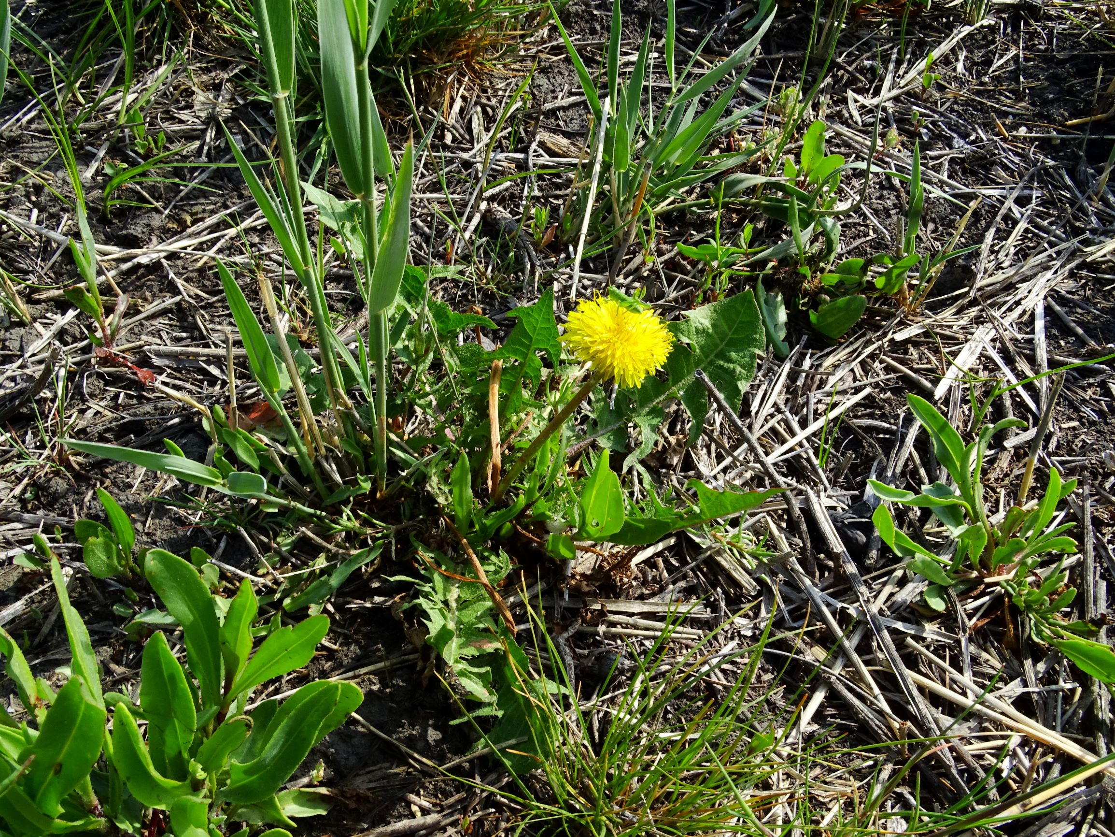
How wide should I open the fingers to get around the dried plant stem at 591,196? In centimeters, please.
0.2 centimetres
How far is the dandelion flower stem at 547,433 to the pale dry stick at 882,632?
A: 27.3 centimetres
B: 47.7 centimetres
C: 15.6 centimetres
C
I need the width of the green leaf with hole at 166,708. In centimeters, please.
1.5 centimetres
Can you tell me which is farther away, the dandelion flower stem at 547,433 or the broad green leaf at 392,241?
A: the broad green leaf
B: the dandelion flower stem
B
